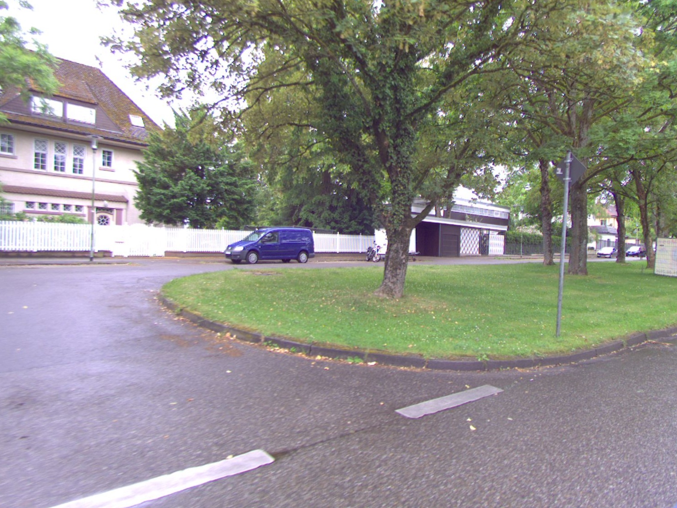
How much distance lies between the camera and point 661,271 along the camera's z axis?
2137 cm

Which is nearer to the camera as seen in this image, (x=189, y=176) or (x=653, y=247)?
(x=189, y=176)

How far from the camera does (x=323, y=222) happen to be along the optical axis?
1261 inches

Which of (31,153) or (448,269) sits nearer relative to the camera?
(448,269)

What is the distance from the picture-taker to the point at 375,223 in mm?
10233

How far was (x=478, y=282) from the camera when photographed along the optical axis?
48.2 feet

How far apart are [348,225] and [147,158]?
13710 millimetres

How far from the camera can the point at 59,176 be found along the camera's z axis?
27.0 meters

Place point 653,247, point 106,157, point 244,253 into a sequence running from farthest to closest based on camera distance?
point 106,157 > point 653,247 > point 244,253

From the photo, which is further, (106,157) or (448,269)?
(106,157)

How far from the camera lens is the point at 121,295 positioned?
9.90 metres

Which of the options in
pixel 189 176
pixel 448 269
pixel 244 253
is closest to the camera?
pixel 448 269

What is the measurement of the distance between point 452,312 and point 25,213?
22440 mm

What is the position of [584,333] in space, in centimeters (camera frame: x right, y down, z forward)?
(422, 131, 762)

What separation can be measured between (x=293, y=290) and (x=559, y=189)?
21710mm

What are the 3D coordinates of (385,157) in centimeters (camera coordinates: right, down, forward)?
(103, -201, 976)

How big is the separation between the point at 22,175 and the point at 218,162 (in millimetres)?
10871

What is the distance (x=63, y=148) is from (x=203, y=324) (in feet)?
83.0

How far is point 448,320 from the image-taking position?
27.1ft

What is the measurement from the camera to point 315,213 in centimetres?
3221

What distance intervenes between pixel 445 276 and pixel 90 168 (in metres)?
23.3

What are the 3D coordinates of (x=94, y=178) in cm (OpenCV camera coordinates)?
(-1500, -447, 2821)

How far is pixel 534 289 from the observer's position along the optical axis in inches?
543
